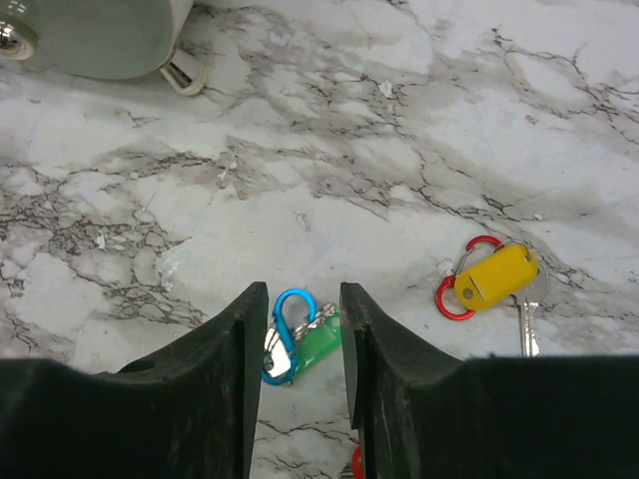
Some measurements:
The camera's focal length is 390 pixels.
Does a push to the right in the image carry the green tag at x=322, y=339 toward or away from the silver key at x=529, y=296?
Toward.

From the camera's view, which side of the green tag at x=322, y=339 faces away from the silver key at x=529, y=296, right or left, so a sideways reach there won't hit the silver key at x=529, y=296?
Left.

